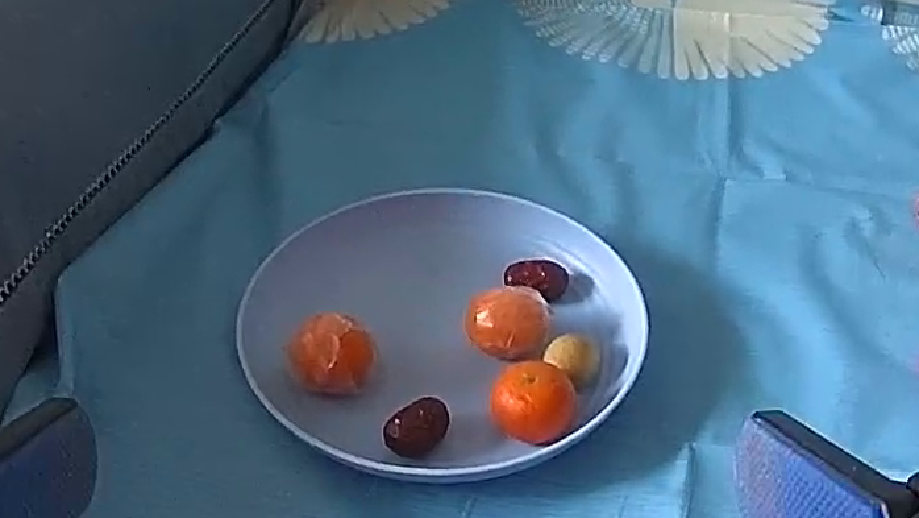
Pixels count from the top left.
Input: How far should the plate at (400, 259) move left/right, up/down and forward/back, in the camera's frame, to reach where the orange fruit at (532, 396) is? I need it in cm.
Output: right 6.0, down 5.3, back 11.1
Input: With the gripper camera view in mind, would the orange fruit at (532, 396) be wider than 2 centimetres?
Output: Yes
